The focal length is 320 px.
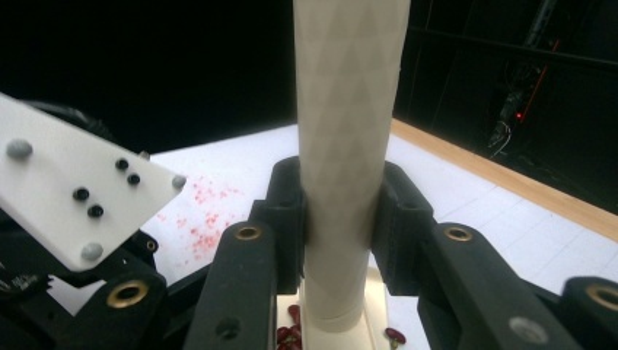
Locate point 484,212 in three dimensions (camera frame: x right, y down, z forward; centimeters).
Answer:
(18.6, 4.0, 33.3)

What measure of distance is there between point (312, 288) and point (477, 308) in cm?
7.0

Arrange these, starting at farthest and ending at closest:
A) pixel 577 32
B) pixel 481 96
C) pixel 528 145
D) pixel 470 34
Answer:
pixel 528 145
pixel 577 32
pixel 481 96
pixel 470 34

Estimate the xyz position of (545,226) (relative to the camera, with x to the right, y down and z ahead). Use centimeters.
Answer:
(24.0, 5.3, 31.8)

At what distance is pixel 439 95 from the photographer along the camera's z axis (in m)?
1.321

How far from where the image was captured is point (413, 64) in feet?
4.218

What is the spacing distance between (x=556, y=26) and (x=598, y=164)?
0.666 metres

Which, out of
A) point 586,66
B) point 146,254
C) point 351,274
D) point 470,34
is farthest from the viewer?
point 470,34

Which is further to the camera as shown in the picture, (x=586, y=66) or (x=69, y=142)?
(x=586, y=66)

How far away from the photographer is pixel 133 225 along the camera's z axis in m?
0.118

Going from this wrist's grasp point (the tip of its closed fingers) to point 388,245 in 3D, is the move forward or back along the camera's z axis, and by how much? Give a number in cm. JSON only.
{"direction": "back", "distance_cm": 3.2}

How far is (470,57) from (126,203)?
4.548ft

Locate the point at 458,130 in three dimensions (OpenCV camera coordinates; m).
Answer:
(0.657, -0.194, 1.386)

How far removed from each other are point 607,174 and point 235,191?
166.8 cm

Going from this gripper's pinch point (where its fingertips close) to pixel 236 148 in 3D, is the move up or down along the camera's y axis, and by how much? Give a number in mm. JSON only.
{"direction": "up", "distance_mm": 43}

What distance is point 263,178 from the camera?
1.210ft

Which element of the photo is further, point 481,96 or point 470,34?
point 481,96

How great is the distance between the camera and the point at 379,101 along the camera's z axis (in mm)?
71

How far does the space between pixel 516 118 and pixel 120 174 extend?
194.5 centimetres

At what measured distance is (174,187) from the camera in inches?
5.60

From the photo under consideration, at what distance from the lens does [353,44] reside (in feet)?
0.206

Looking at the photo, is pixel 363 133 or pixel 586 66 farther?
pixel 586 66

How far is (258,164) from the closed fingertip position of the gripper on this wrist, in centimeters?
29.4

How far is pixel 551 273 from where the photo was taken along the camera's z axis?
26.5cm

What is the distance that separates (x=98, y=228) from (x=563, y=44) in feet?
6.565

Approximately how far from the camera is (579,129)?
4.651 feet

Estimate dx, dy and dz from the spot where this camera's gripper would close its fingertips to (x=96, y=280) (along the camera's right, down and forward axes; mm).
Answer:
(-125, 52, 60)
